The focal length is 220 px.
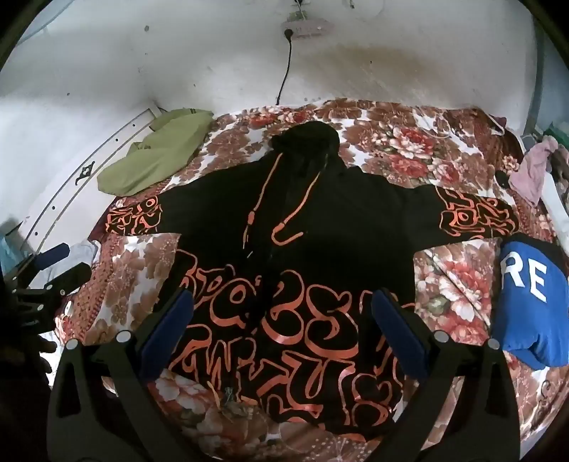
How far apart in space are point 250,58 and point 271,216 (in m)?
0.790

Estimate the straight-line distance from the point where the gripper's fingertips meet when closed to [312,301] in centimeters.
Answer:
26.1

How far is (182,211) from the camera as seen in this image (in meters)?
0.627

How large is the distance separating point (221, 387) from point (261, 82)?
1122 millimetres

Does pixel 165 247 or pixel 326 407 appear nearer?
pixel 326 407

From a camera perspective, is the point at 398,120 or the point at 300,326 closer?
the point at 300,326

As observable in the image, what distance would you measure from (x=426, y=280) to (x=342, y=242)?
0.669 feet

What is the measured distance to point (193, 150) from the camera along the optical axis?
2.781 feet

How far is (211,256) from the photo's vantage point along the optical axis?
492 mm

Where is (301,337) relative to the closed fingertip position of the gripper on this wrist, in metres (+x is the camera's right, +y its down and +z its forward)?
(0.025, 0.135, 0.189)

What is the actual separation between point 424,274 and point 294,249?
28.8cm

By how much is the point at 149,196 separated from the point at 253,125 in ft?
1.762

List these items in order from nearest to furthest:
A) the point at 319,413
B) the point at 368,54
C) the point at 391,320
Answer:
the point at 391,320, the point at 319,413, the point at 368,54

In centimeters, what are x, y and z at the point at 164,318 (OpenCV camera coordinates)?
(-5.2, 3.9, 7.9)

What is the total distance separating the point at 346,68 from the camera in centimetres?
71.6

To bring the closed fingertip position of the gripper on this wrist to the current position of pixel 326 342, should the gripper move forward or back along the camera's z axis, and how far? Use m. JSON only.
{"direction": "forward", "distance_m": 0.181}

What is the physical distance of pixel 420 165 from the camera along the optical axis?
2.007 ft

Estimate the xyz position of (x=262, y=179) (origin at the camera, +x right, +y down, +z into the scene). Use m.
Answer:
(-0.065, -0.147, 0.632)

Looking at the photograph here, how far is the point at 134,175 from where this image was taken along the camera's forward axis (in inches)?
28.53

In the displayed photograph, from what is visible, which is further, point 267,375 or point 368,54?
point 368,54

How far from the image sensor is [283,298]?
368mm

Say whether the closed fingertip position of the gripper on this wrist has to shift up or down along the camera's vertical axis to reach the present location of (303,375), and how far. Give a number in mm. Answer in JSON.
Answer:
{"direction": "down", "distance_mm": 183}

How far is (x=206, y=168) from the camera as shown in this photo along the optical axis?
2.598ft

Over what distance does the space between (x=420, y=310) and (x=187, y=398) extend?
18.60 inches

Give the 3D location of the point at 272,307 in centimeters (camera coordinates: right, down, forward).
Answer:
(-2.1, 13.5, 36.2)

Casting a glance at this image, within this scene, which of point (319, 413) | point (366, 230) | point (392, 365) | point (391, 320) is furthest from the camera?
point (366, 230)

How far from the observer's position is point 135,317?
0.416 m
